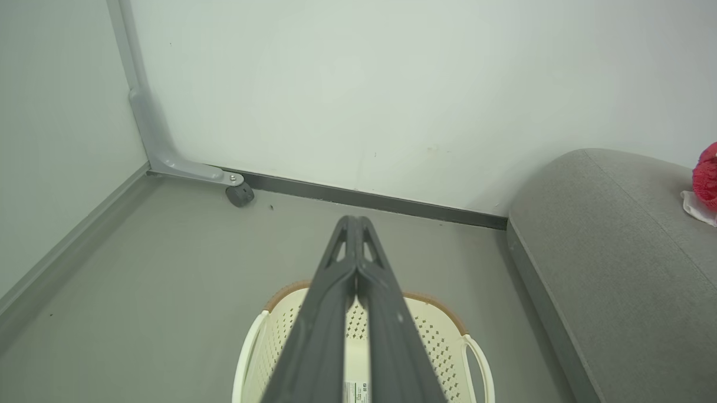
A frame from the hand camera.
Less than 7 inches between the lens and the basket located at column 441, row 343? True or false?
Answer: False
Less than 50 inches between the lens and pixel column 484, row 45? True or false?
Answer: True
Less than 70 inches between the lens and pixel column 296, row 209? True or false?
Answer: True
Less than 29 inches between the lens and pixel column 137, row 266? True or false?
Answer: True
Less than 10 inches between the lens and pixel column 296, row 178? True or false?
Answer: False
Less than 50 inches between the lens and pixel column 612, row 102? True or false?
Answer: True
